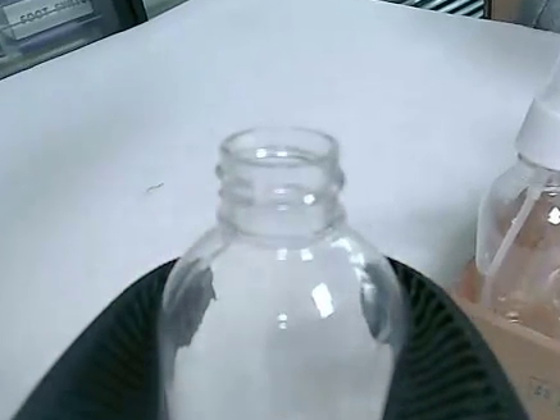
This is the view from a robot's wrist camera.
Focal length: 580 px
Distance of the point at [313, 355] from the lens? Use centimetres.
Estimated at 11 cm.
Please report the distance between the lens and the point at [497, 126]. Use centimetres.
The point at [497, 126] sits about 46 cm away.
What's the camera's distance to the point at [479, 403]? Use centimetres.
About 9 cm.
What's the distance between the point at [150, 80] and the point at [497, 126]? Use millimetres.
About 379 mm.
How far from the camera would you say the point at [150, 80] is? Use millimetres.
Estimated at 650 mm.
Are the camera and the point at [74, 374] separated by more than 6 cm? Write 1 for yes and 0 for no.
1
